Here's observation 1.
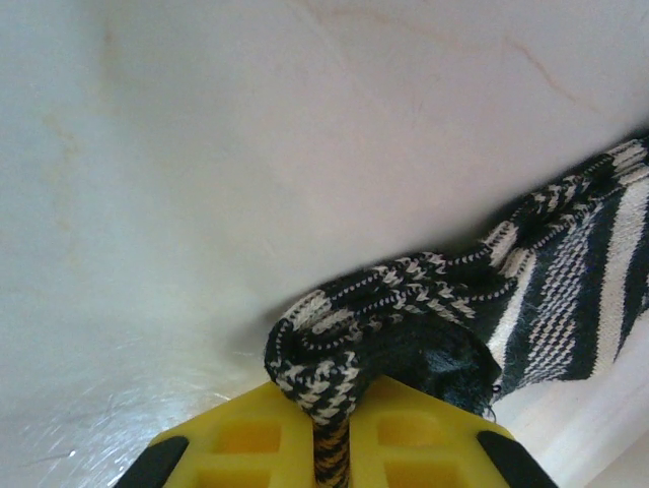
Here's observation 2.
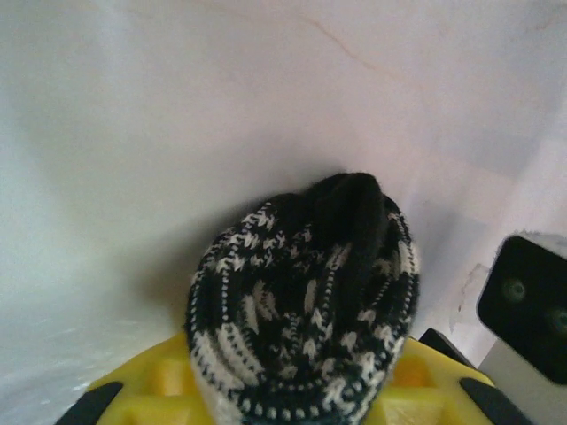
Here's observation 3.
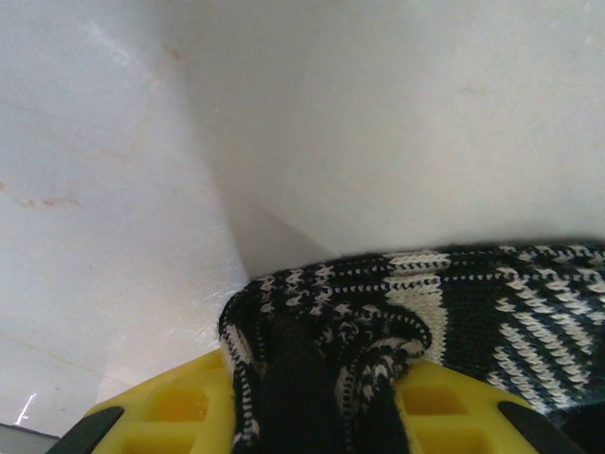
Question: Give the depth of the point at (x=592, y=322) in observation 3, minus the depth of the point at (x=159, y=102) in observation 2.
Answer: 2.1 cm.

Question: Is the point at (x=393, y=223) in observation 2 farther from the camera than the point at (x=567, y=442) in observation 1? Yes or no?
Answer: No.

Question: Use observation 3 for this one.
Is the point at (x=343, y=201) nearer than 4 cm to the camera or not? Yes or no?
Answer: No.

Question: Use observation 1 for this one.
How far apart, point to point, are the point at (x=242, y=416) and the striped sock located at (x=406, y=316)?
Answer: 3.6 cm.

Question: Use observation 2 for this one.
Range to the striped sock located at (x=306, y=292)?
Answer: 8.3 cm.

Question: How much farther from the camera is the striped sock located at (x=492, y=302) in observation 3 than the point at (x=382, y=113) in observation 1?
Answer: 2.2 cm.

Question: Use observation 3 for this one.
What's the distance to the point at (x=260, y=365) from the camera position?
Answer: 7.5 cm.

